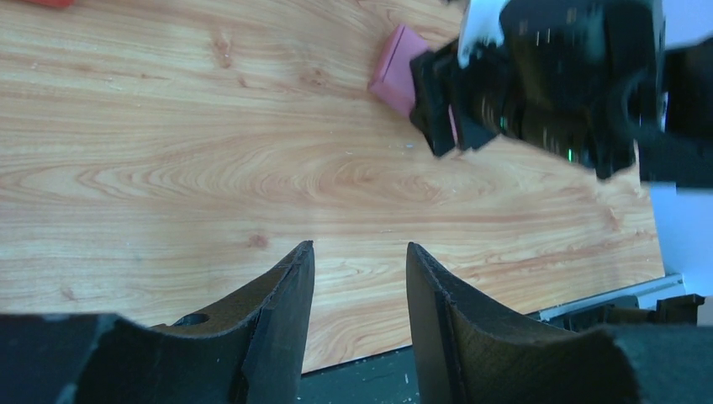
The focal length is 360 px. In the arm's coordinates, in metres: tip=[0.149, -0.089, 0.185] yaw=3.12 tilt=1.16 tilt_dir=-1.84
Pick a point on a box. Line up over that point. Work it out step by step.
Box: pixel (395, 68)
Going straight down, the gripper lands at: (255, 263)
Gap right in the picture ≈ 0.127 m
Gap up in the picture ≈ 0.207 m
Picture right, in the arm's axes = (cos(yaw), sin(yaw)) = (cos(3.12), sin(3.12)) = (-1.000, 0.022)
Picture up, in the arm's axes = (-sin(yaw), cos(yaw)) = (-0.022, -1.000)
Move = gap right · picture right + gap up · picture up = 0.127 · (-1.000, 0.022) + 0.207 · (-0.022, -1.000) = (-0.132, -0.204) m
Goal = tip + move = (0.149, -0.089) + (-0.132, -0.204) = (0.017, -0.293) m
Distance to move = √((-0.132)² + (-0.204)²) = 0.243 m
Lined up to begin with (within 0.02 m)? 0.243 ≥ 0.02, so no
